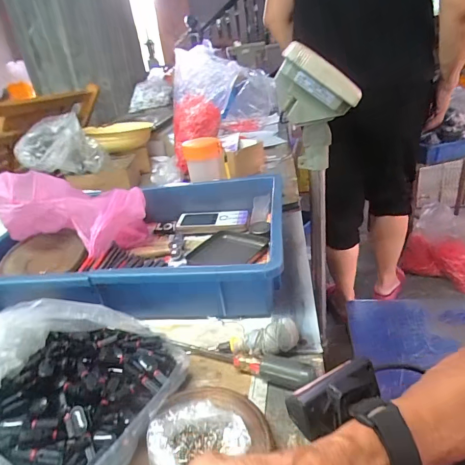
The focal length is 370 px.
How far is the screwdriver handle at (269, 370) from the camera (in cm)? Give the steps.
Edge pixels: (234, 356), (313, 381)
True size ~ 7.8 cm
Apparent size = sqrt((313 - 234)**2 + (381 - 356)**2) = 83 px
Depth = focal length * true size / apparent size = 370 * 7.8 / 83 = 34.8 cm
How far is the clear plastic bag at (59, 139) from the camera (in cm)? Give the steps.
Edge pixels: (13, 151), (104, 151)
True size ~ 20.3 cm
Apparent size = 104 - 13 = 91 px
Depth = focal length * true size / apparent size = 370 * 20.3 / 91 = 82.5 cm
